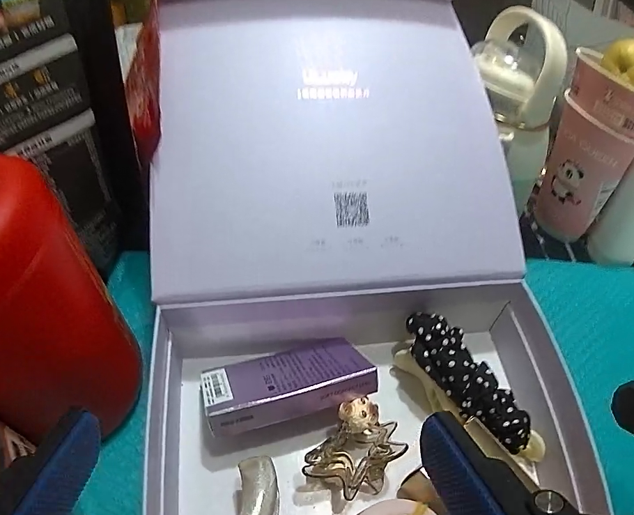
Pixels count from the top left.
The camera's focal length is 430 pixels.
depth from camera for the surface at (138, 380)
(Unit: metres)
0.231m.
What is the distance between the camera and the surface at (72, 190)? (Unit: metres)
0.227m.
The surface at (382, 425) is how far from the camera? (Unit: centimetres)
22.0cm.
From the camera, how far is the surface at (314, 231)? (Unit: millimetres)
232mm.
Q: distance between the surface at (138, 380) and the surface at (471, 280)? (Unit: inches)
8.1in.
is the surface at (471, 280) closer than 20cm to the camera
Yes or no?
No.
